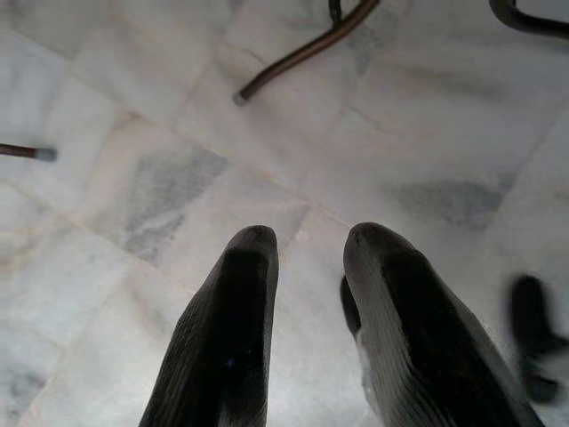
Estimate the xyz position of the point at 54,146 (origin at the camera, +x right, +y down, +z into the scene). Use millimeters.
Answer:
(-504, -141, 778)

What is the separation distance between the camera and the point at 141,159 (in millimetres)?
718

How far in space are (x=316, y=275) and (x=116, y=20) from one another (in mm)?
713

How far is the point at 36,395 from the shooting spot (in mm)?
698

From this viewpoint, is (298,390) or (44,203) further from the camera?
(44,203)

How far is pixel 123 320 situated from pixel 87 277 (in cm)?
11.2

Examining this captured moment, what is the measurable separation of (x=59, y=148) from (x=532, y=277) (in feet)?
3.109

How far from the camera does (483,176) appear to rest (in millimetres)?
625

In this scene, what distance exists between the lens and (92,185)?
73.1cm

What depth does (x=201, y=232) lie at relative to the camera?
678 millimetres

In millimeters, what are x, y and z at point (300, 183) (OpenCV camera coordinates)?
(24, -51, 661)

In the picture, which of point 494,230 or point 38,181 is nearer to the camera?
point 494,230

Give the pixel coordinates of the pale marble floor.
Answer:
(133, 108)

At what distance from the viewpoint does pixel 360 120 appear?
658 mm

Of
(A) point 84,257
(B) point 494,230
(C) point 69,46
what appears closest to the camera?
(B) point 494,230

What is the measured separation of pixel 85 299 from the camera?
0.702 metres

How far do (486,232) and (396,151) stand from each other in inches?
8.07

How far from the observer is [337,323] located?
2.059 feet
